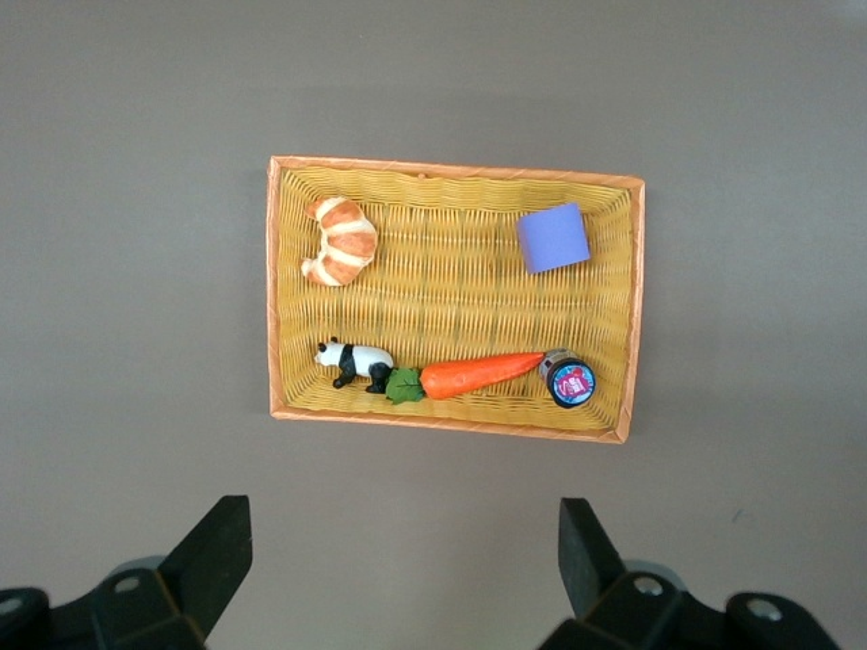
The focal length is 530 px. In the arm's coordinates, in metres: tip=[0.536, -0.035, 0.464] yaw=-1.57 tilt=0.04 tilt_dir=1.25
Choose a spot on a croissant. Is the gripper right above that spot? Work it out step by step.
Croissant: at (342, 243)
Going straight down, the gripper lands at: (445, 354)
Error right in the image: about -0.108 m
Error up in the image: about 0.128 m
Image right, in the arm's axes = (cos(yaw), sin(yaw)) = (cos(-1.57), sin(-1.57)) = (0.001, -1.000)
Image up, in the arm's axes = (-sin(yaw), cos(yaw)) = (1.000, 0.001)
Move = error right * image right + error up * image up = -0.108 * (0.001, -1.000) + 0.128 * (1.000, 0.001) = (0.128, 0.108) m
Target = tip + move = (0.536, -0.035) + (0.128, 0.108) = (0.664, 0.073) m
Length of the move = sqrt(0.128^2 + 0.108^2) = 0.167 m
Lined up (within 0.02 m)? 0.167 >= 0.02, so no
